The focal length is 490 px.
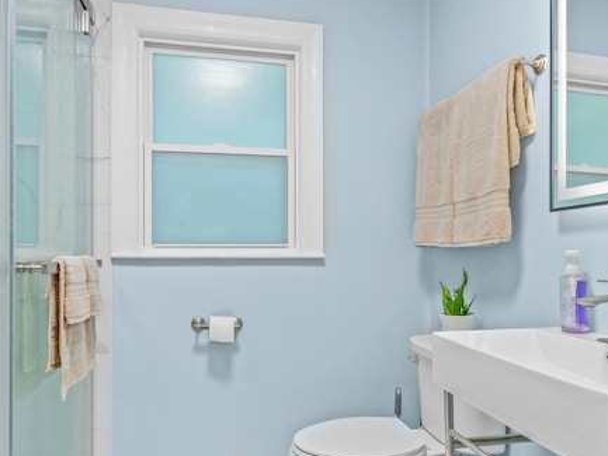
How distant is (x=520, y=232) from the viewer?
5.14 feet

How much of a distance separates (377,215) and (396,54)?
0.72m

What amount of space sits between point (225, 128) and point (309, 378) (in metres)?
1.12

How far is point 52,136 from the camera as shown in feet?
4.91

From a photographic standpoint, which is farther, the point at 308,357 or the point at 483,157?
the point at 308,357

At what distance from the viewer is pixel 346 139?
7.03 ft

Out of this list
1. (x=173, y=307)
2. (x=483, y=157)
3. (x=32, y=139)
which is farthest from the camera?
(x=173, y=307)

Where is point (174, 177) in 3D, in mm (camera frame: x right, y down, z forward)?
(-534, -206, 2034)

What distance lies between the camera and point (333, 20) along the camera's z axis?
2.15 m

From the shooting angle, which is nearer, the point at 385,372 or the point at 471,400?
the point at 471,400

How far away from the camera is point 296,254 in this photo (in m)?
2.06

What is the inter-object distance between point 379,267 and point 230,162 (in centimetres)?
79

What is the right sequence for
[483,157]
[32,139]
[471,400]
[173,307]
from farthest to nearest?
1. [173,307]
2. [483,157]
3. [32,139]
4. [471,400]

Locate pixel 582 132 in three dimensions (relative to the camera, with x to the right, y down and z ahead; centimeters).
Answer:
(74, -25, 132)

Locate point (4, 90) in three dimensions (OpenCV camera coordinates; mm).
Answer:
(-686, -314, 1140)

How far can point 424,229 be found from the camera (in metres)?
1.99

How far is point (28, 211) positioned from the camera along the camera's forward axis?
4.21 ft

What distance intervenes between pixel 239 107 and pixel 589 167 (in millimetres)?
1363

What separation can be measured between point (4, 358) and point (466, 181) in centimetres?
144

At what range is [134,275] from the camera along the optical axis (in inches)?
76.1

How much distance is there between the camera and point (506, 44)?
167cm

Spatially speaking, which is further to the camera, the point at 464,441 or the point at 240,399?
the point at 240,399

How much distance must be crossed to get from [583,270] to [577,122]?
1.30ft
